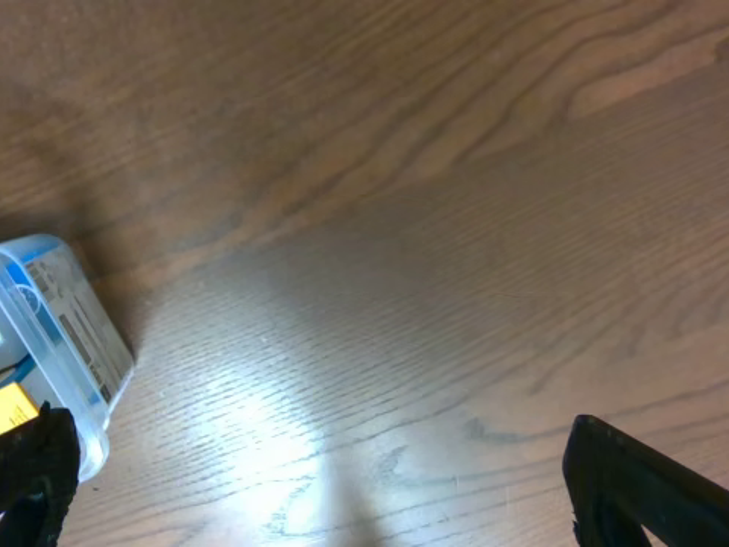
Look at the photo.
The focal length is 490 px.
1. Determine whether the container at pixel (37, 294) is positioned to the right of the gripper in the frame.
no
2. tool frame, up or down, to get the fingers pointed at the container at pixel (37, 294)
To aim directly at the container at pixel (37, 294), the end effector must shift, in its own frame, down.
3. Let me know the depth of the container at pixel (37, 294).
Seen from the camera, the container at pixel (37, 294) lies at a depth of 25.3 cm.
